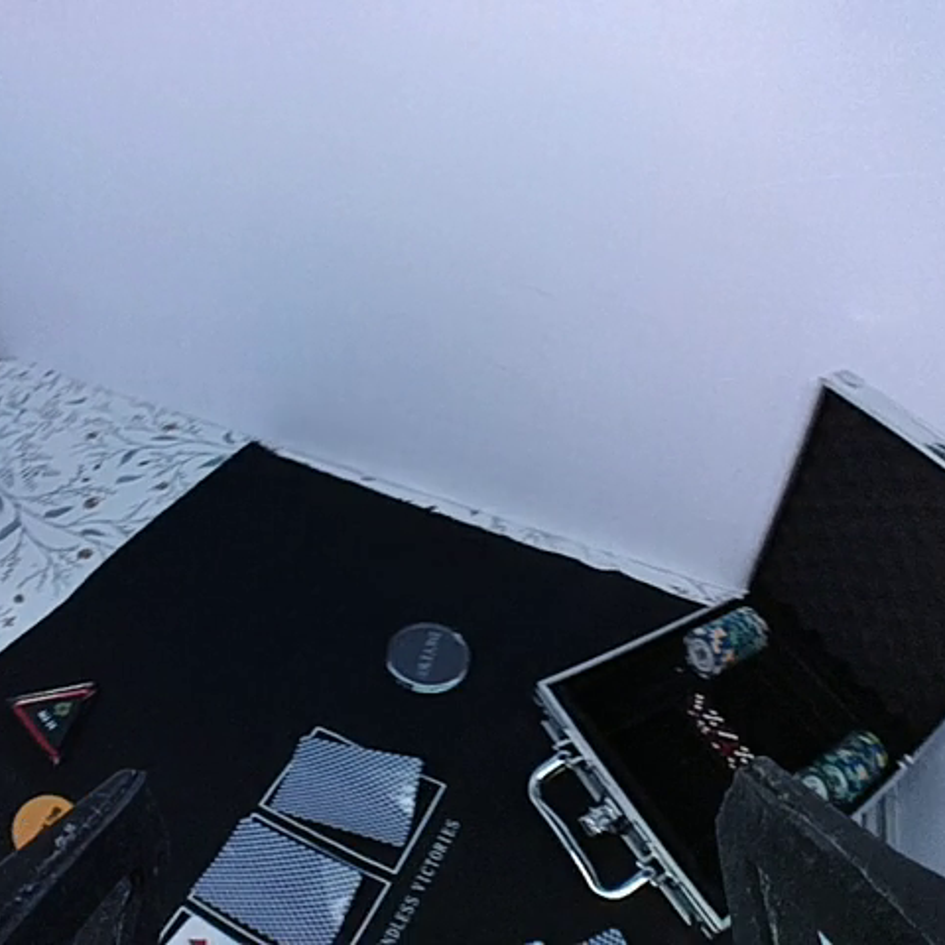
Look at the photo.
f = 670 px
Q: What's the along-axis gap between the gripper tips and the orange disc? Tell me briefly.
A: Around 154 mm forward.
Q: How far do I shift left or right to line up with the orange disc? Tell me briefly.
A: That's 252 mm left.
